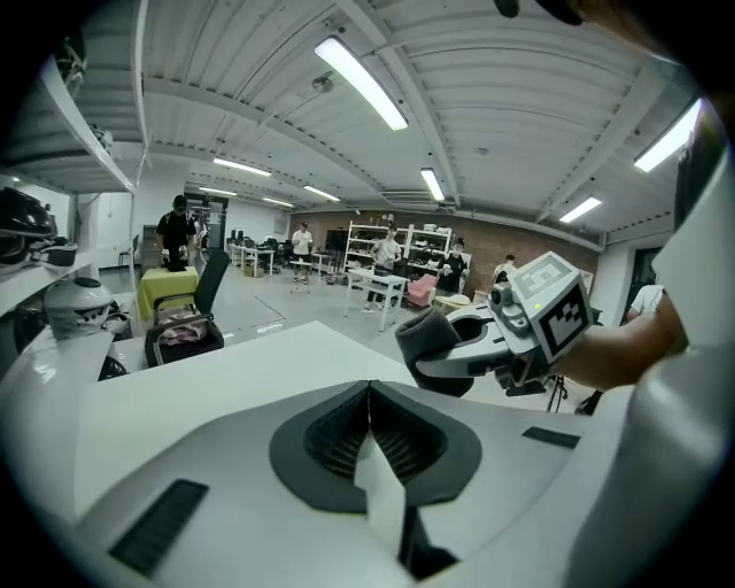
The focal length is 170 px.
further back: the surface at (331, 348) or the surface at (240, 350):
surface at (331, 348)
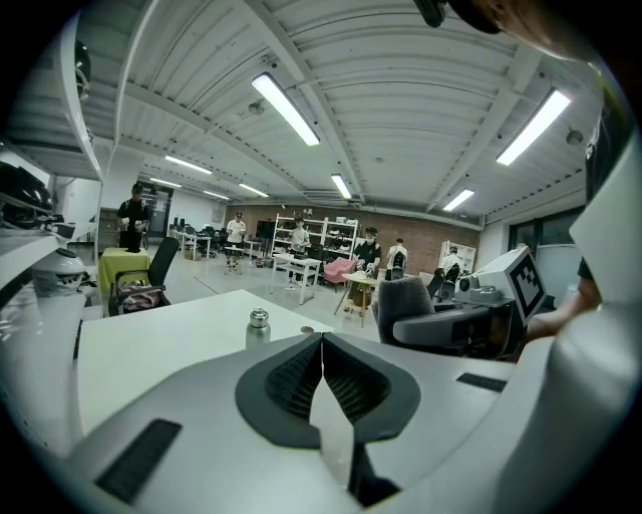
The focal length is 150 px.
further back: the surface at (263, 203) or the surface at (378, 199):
surface at (263, 203)
